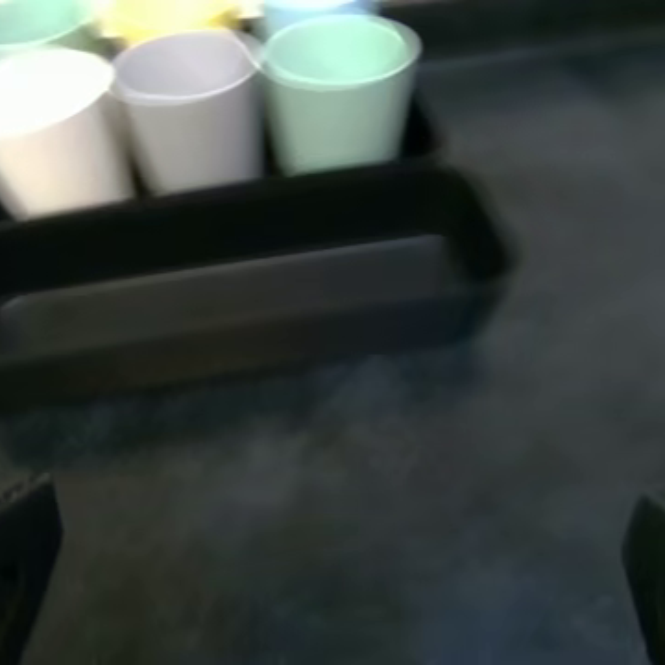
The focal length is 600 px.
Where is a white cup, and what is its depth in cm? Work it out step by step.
Pixel: (21, 109)
Opposite edges: (13, 56), (43, 214)
Span in the image = sqrt((43 - 13)^2 + (214 - 56)^2) = 161 px
Actual span: about 8.3 cm
Distance = focal length * actual span / span in the image = 600 * 8.3 / 161 = 30.9 cm
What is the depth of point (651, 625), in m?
0.083
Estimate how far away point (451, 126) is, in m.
0.409
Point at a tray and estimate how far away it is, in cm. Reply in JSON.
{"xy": [226, 279], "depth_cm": 31.6}
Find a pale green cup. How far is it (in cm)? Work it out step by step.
Pixel: (342, 58)
Opposite edges: (268, 100), (413, 84)
Span in the image = sqrt((413 - 268)^2 + (100 - 84)^2) = 146 px
Actual span: about 7.2 cm
Distance = focal length * actual span / span in the image = 600 * 7.2 / 146 = 29.6 cm
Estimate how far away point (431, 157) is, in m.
0.299
